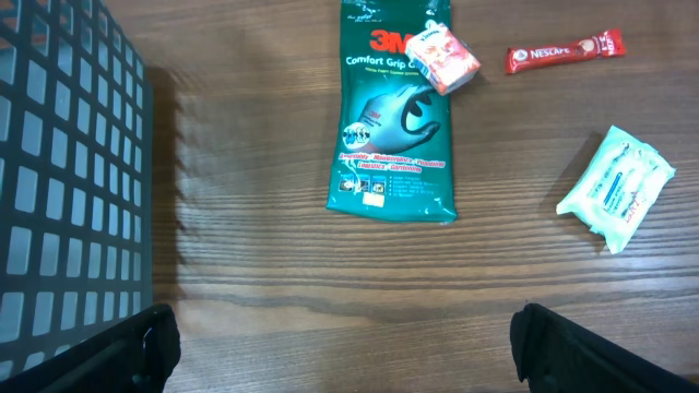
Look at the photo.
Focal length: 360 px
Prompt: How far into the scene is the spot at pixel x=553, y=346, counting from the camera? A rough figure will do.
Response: 81 mm

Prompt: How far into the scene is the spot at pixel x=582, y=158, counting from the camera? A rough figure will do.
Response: 408 mm

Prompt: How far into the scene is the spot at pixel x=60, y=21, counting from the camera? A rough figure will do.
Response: 256 mm

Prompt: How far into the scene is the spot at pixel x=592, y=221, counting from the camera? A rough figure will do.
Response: 366 mm

